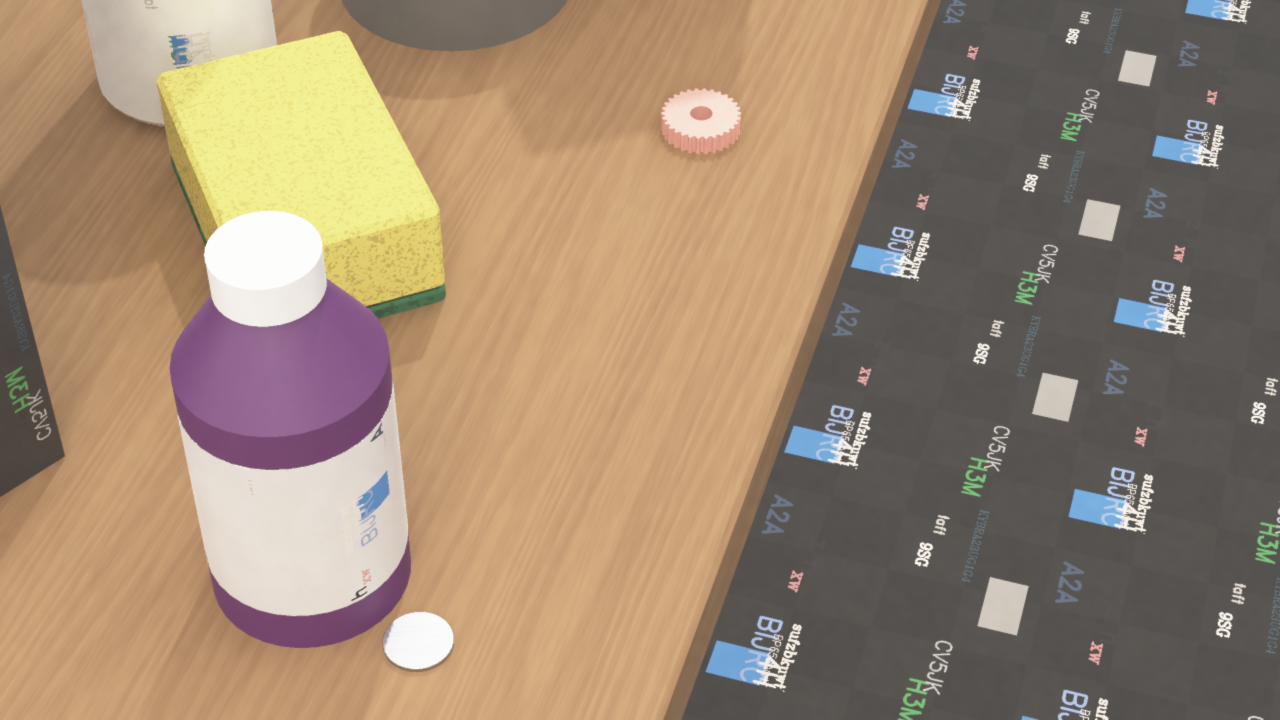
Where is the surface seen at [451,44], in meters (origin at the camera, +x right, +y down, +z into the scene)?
(-0.071, -0.118, 0.851)

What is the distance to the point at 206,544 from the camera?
0.65 meters

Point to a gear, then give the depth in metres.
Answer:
(701, 121), 0.813 metres

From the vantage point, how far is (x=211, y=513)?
626mm

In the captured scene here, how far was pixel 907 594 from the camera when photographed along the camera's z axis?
5.021 feet

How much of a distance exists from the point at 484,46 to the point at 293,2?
8.0cm

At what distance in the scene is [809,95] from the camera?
2.742 feet

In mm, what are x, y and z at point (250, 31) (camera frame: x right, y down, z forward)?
(-138, -116, 805)

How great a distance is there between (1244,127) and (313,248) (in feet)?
4.70

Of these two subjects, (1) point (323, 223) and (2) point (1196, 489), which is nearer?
(1) point (323, 223)

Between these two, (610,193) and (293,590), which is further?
(610,193)

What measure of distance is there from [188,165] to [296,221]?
0.580 feet

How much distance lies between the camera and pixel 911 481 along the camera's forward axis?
160.2 centimetres

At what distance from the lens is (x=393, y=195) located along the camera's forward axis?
73.3cm

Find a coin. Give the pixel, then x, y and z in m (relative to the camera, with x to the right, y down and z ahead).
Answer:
[418,642], at (-0.064, 0.081, 0.654)

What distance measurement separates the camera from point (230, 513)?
2.029 feet

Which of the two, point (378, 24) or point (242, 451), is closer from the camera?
point (242, 451)

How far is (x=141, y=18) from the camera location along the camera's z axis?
0.78 meters

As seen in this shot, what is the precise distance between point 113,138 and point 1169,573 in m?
0.94
